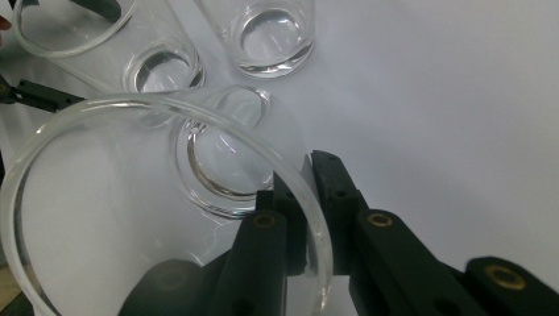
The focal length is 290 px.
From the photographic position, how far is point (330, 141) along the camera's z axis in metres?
0.18

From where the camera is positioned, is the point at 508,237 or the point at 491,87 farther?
the point at 491,87

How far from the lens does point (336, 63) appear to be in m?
0.20

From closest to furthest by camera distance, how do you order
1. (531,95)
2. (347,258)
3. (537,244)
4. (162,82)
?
(347,258), (537,244), (531,95), (162,82)

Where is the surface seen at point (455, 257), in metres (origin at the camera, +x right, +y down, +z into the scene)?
(0.094, 0.053, 0.151)

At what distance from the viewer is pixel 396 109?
181 mm

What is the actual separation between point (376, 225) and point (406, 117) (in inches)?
5.16

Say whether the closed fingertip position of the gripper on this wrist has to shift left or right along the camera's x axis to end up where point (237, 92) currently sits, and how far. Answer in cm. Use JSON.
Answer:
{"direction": "left", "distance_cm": 3.6}

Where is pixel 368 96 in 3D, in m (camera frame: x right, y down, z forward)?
(0.059, -0.040, 0.187)

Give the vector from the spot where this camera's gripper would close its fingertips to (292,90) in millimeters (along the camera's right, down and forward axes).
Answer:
(0, -54, 87)

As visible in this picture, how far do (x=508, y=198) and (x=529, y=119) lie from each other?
0.164 feet

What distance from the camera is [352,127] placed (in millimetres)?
183

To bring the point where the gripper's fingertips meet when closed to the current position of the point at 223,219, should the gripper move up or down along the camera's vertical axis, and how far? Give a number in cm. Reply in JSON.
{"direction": "down", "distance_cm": 2.4}

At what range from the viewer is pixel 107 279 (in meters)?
0.13

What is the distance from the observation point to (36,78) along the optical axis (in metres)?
0.25

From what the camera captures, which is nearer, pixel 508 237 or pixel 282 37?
pixel 508 237

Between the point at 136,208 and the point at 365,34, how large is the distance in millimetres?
183

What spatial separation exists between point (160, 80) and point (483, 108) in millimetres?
222

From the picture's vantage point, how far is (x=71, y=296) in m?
0.13

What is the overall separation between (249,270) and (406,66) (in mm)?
181

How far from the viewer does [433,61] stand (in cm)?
18.7

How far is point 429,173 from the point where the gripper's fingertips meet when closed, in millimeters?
95

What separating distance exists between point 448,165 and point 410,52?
8.1 cm

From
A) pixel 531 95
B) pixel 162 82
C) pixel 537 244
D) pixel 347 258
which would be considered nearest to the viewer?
pixel 347 258

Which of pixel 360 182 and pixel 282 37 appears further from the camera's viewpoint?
pixel 282 37

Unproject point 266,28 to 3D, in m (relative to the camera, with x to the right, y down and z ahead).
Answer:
(-0.009, -0.096, 0.213)

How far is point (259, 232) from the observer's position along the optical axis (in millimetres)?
67
